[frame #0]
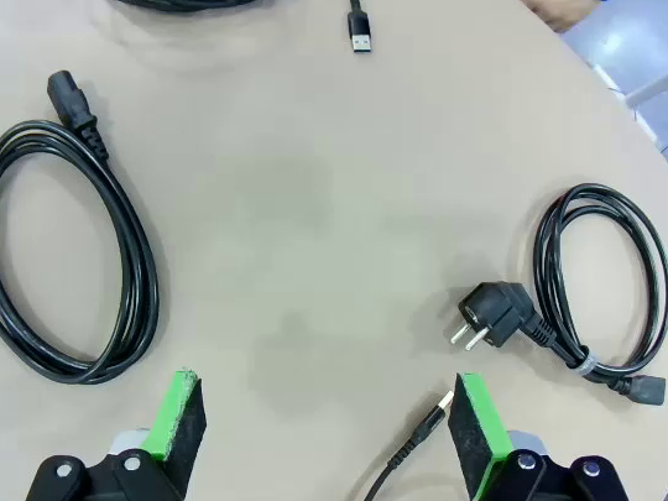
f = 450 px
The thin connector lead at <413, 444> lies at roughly 25cm from the camera.
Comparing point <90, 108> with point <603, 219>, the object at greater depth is point <603, 219>.
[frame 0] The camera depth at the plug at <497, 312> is 25cm.
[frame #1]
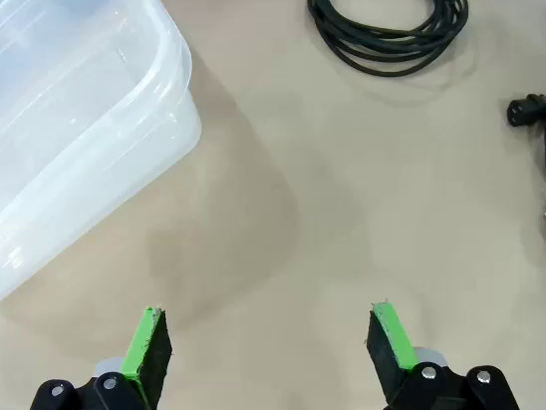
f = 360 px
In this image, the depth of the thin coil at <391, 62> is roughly 26cm.
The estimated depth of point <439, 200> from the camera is 24cm.
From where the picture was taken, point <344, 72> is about 27cm away.
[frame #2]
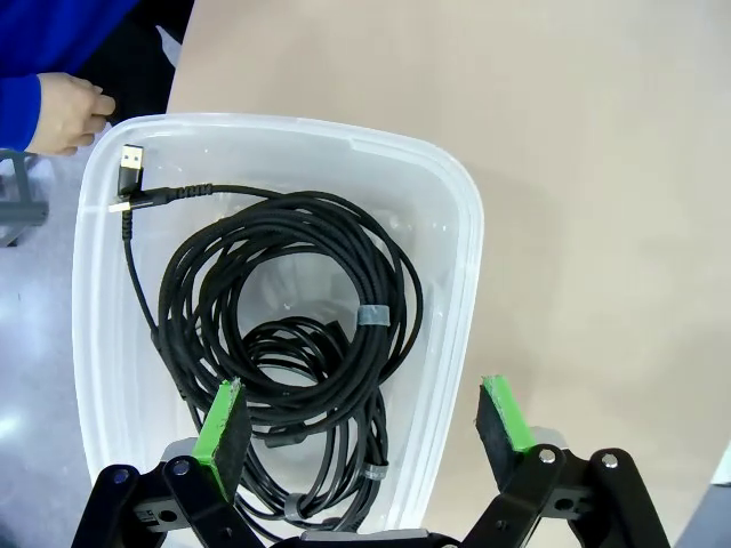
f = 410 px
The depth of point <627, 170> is 27cm.
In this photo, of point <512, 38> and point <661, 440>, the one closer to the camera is point <512, 38>.
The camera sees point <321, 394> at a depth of 23cm.
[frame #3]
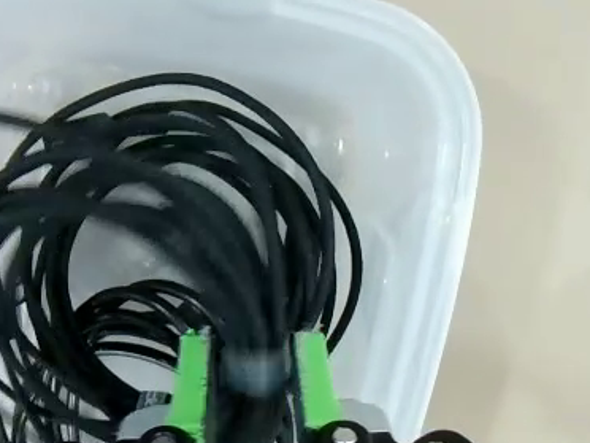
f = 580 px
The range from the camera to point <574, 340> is 29cm.
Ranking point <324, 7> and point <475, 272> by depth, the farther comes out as point <475, 272>.
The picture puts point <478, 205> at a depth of 27cm.
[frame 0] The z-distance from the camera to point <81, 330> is 22cm.
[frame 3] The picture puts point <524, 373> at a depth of 29cm.
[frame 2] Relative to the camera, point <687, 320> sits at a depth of 28cm.
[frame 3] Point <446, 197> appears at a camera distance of 16cm.
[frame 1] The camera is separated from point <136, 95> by 16cm.
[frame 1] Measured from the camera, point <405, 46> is 25cm away.
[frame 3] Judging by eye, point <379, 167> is 27cm from the camera.
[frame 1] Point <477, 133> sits 25cm from the camera.
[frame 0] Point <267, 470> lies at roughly 23cm from the camera.
